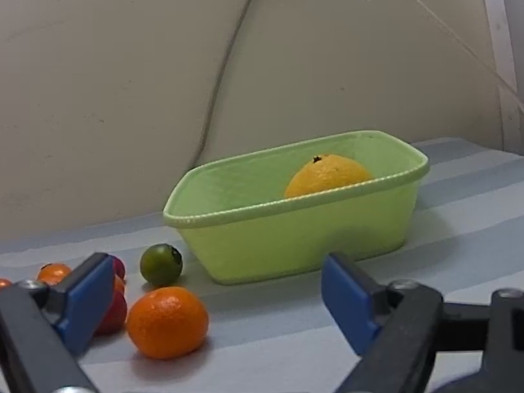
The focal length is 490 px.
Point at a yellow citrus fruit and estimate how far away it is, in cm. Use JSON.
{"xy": [328, 174], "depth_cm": 30.3}
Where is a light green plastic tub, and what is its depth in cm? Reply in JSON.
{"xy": [227, 214], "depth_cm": 28.0}
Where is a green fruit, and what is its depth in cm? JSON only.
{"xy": [160, 265], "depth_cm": 32.7}
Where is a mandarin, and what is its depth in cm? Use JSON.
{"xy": [168, 323], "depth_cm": 23.0}
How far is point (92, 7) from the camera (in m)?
0.531
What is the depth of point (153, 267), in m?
0.328
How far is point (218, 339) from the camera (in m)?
0.248
